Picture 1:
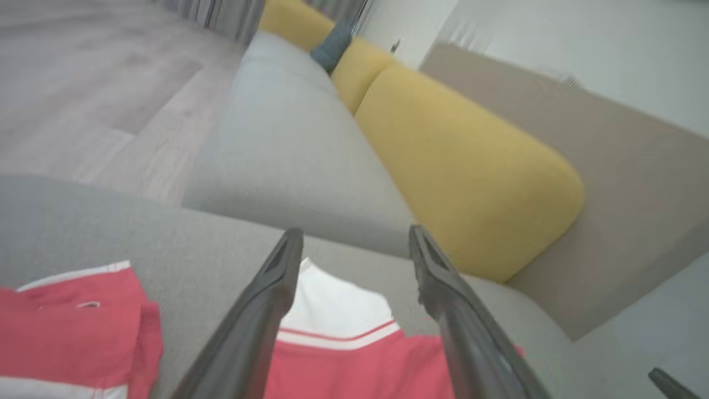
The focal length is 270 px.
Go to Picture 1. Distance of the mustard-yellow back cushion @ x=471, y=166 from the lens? around 73.2 cm
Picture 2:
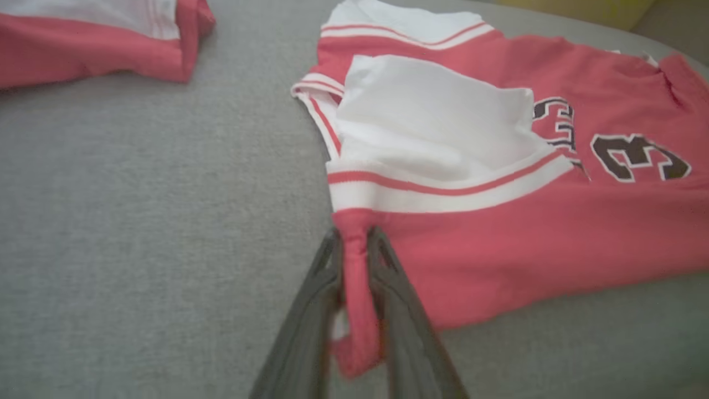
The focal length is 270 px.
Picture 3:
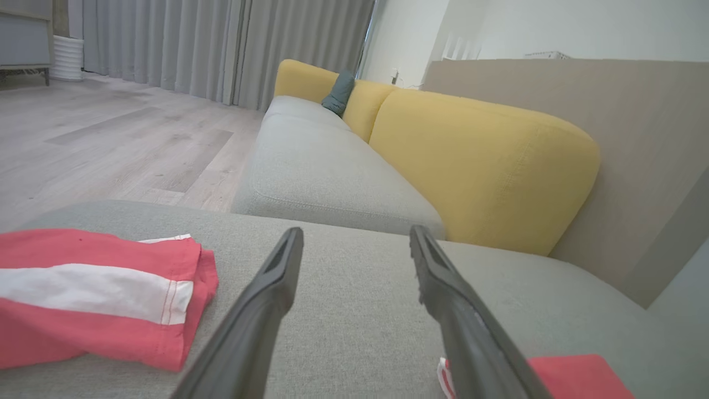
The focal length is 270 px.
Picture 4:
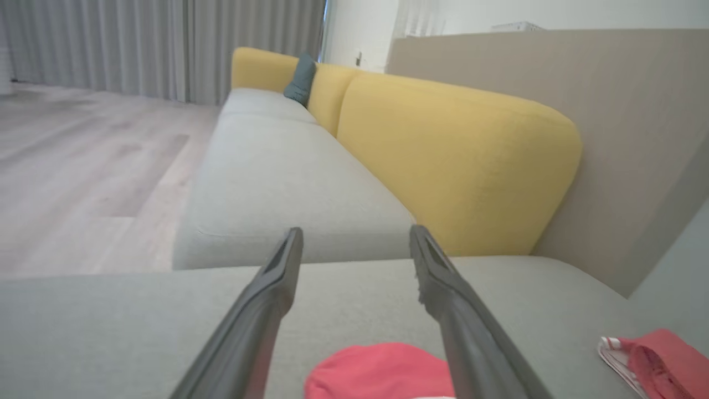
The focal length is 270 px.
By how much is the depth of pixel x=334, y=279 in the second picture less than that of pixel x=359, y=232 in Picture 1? 55.2 cm
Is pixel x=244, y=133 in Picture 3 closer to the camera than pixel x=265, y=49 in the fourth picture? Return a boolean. true
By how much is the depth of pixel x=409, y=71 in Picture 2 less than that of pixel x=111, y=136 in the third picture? 132.4 cm
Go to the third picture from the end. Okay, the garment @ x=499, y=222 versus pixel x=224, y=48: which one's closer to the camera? the garment @ x=499, y=222
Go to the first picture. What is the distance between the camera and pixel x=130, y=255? around 26.4 cm
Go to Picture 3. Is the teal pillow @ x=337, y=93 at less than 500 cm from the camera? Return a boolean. true
